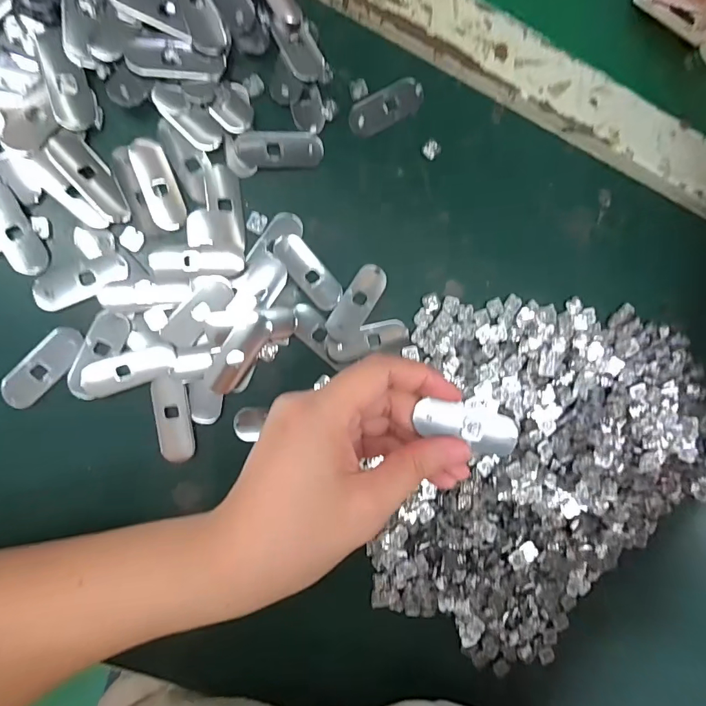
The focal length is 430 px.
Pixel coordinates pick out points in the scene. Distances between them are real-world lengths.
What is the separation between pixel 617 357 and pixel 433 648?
0.245 m

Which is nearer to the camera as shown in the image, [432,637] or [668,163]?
[668,163]

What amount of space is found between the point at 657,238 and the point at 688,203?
3.5 centimetres

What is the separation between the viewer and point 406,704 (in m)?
0.244

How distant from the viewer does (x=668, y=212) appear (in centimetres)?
28.7

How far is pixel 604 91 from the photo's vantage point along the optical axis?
27.7 cm

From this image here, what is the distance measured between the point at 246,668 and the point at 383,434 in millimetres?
208

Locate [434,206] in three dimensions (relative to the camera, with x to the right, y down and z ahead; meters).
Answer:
(0.051, -0.091, 0.266)

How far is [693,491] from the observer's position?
0.959ft

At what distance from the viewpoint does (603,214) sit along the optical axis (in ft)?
0.923

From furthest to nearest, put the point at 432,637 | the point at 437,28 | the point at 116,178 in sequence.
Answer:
the point at 432,637
the point at 437,28
the point at 116,178

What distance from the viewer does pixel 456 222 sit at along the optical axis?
0.882 feet

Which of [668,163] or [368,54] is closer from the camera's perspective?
[368,54]

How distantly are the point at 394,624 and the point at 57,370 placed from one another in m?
0.289

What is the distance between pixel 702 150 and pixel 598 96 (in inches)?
3.23

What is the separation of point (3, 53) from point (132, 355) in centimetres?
16.7

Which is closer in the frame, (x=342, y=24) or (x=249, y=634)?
(x=342, y=24)

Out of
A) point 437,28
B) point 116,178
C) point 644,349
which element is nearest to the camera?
point 116,178

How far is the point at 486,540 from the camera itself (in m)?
0.263

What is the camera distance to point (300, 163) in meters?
0.252

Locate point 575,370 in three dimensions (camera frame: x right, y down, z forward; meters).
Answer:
(0.145, 0.011, 0.278)

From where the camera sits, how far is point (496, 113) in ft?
0.887

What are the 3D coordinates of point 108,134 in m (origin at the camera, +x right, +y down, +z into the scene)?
(-0.135, -0.120, 0.234)
